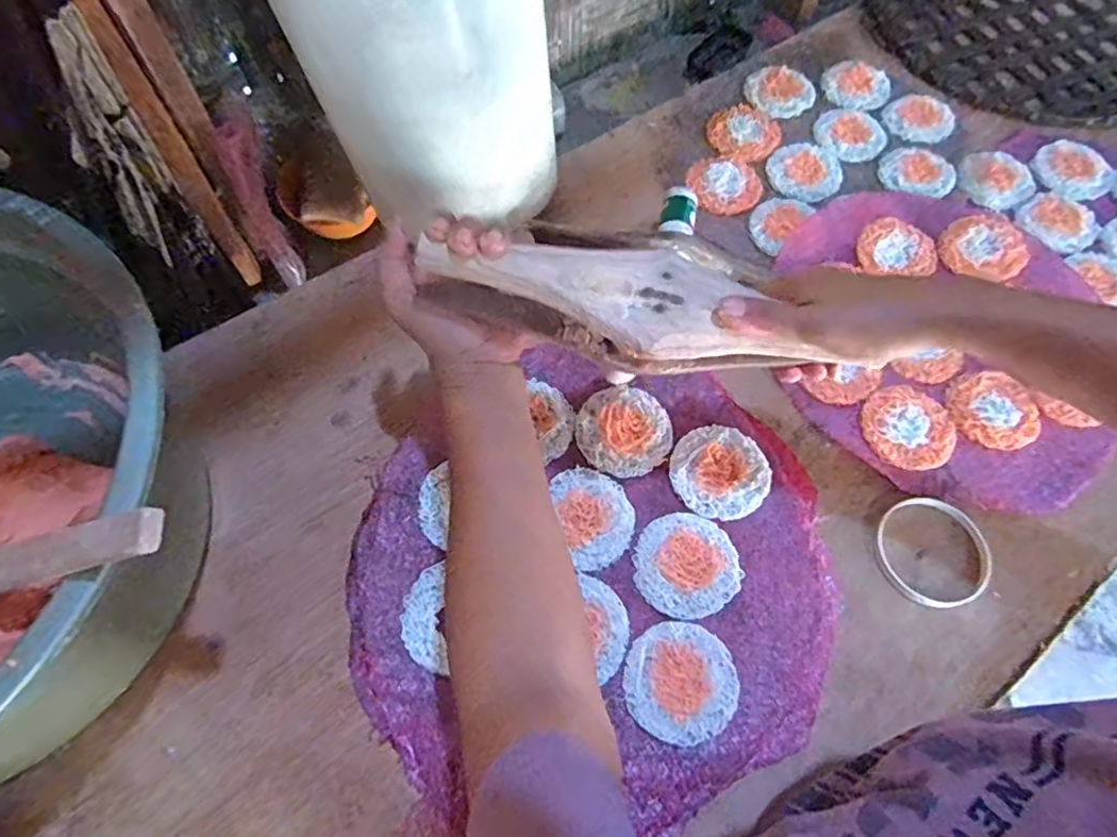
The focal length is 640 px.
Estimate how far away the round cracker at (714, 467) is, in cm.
53.6
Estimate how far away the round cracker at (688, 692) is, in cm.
46.3
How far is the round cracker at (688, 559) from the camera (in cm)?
49.9
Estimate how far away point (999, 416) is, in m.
0.57
